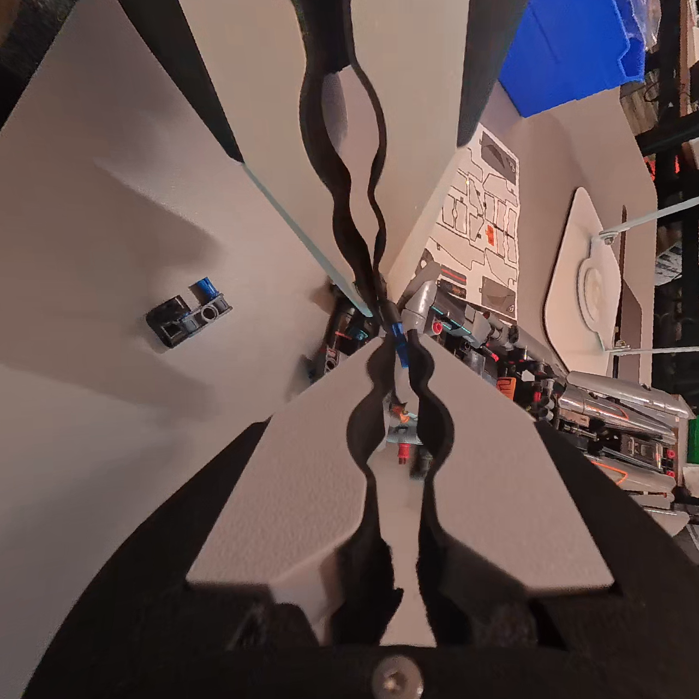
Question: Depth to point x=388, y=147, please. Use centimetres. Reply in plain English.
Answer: Along the camera's viewing axis, point x=388, y=147 is 11.6 centimetres out.

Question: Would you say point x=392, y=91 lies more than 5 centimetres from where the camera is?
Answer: yep

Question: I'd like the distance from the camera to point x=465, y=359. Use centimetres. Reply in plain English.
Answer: The distance from the camera to point x=465, y=359 is 25.8 centimetres.

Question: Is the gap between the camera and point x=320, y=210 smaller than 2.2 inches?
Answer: nope

